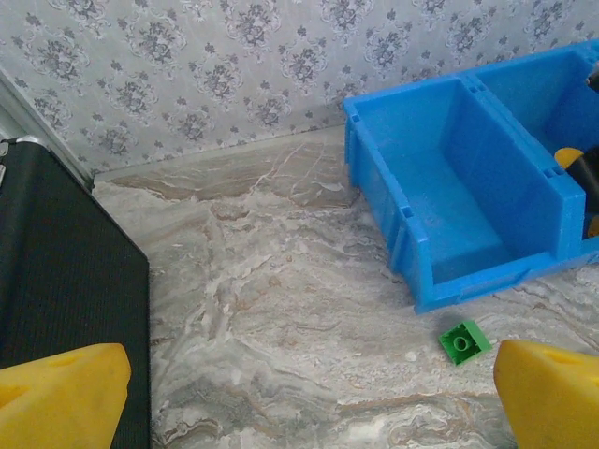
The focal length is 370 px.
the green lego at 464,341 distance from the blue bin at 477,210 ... 6.8 in.
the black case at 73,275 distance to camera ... 10.8 in.
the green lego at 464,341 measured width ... 1.5 in.
